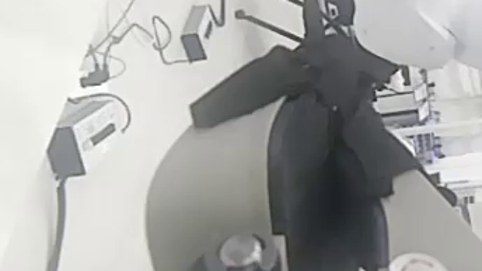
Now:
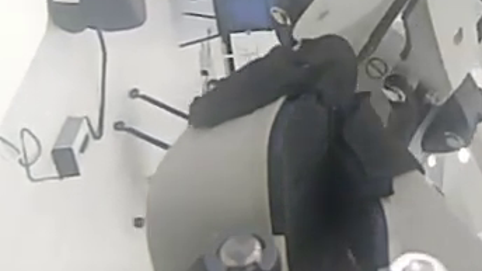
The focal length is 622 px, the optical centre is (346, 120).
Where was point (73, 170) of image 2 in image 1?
[200, 55]
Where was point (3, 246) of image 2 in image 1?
[145, 120]
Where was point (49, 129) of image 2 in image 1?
[177, 16]
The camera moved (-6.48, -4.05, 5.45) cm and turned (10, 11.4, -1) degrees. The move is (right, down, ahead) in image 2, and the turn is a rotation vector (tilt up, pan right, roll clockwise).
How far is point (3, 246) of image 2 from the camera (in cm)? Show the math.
In image 1: (145, 120)
Lens distortion: small
With the camera's turn undone = (145, 120) rotated by (-10, -11.4, 1) degrees = (-9, 230)
Shift in y = 230 - 246 = -16 px
Pixels from centre = 230 - 120 = 110 px
Depth = (focal length * move down - pixels from centre * move ahead) / shift = (622 * (-4.05) - 110 * 5.45) / (-16) = (-2519.1 - 599.5) / (-16) = -3118.6 / (-16) = 194.9 cm
